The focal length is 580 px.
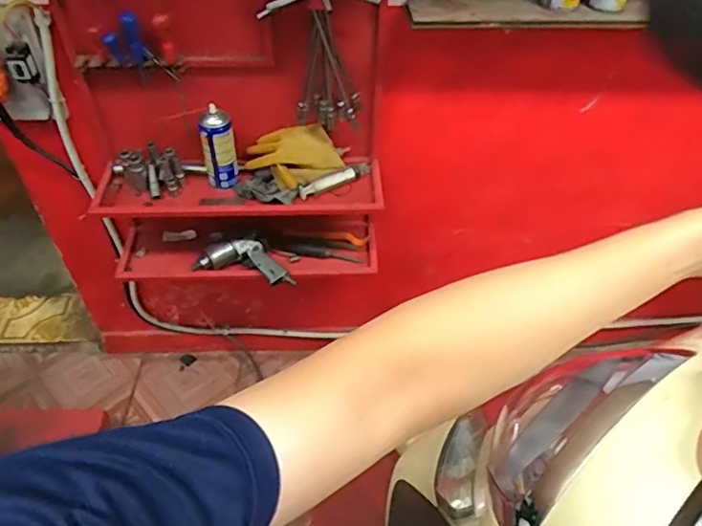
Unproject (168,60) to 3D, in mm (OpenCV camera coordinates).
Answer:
(-388, -430, 1226)

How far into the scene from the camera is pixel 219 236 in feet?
4.696

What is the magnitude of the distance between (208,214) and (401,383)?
1.017 meters

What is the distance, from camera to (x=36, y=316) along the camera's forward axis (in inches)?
84.45

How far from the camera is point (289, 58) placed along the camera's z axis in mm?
1216

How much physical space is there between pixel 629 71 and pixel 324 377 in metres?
1.167

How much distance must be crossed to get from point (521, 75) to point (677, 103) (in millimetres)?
335

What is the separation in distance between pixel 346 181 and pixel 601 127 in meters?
0.620

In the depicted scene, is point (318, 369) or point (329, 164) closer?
point (318, 369)

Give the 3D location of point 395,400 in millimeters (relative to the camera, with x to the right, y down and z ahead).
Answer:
(28, 85, 358)

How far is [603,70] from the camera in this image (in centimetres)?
125.1

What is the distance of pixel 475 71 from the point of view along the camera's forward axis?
1.291m

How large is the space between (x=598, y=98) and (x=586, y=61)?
96 mm

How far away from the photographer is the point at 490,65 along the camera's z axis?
4.171ft

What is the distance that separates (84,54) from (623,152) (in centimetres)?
130.1

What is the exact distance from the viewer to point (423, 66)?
126.3 cm

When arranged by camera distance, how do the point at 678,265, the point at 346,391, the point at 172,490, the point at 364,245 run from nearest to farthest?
the point at 172,490, the point at 346,391, the point at 678,265, the point at 364,245

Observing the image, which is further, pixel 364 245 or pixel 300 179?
pixel 364 245

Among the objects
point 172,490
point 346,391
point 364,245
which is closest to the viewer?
point 172,490

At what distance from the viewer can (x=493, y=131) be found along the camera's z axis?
56.70 inches

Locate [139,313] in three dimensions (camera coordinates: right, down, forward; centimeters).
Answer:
(-68.7, 16.3, 186.7)

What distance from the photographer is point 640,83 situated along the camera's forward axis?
1.250 metres

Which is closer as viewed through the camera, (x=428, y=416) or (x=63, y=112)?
(x=428, y=416)
